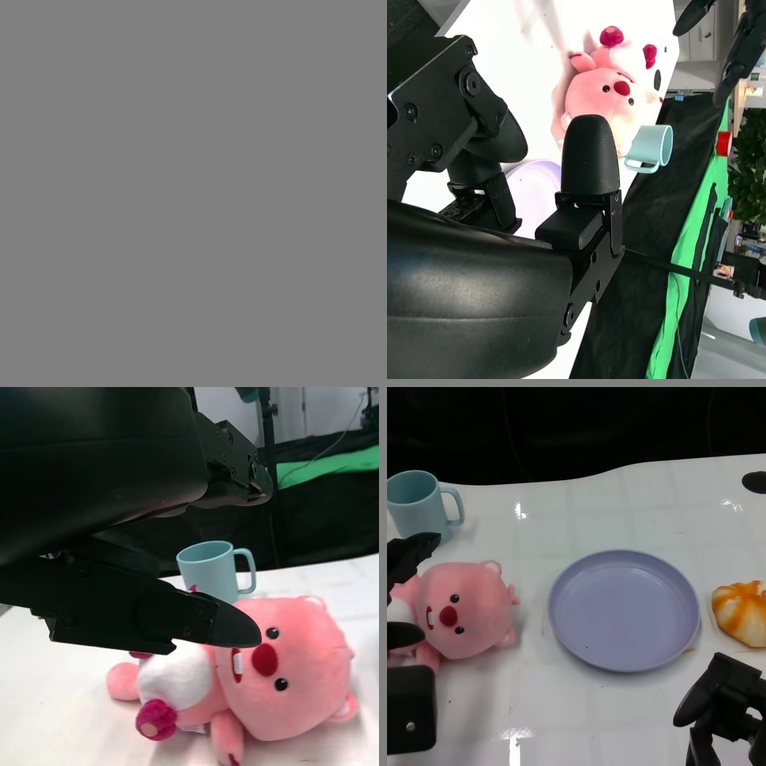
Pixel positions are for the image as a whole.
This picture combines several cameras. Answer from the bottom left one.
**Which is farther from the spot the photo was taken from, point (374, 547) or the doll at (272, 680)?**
Point (374, 547) is further away.

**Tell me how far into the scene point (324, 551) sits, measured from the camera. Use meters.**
Around 0.96 m.

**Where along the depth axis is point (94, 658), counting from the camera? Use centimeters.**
About 44 cm.

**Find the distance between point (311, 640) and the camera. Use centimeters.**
Estimated at 24 cm.

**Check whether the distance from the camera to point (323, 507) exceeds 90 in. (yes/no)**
No.

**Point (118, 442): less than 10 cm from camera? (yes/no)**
Yes.

